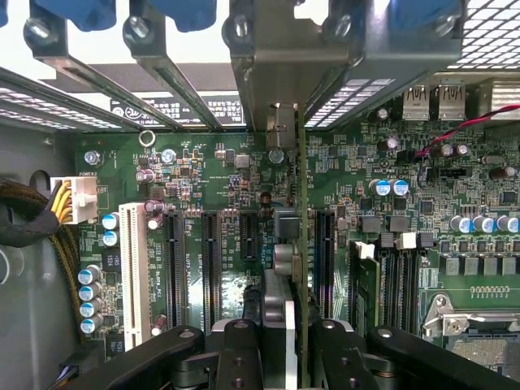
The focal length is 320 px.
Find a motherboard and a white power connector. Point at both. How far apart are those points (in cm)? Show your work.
Motherboard: pixel (414, 245), depth ≈ 15.9 cm
White power connector: pixel (84, 186), depth ≈ 16.0 cm
Difference in the image plane ≈ 16.9 cm
Depth difference = 16.0 − 15.9 = 0.1 cm
Straight-line distance = √(difference in the image plane² + depth difference²) = √(16.9² + 0.1²) = 16.9 cm
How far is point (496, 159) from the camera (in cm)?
17.2
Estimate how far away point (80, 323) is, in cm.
17.2
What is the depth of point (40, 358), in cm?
15.5
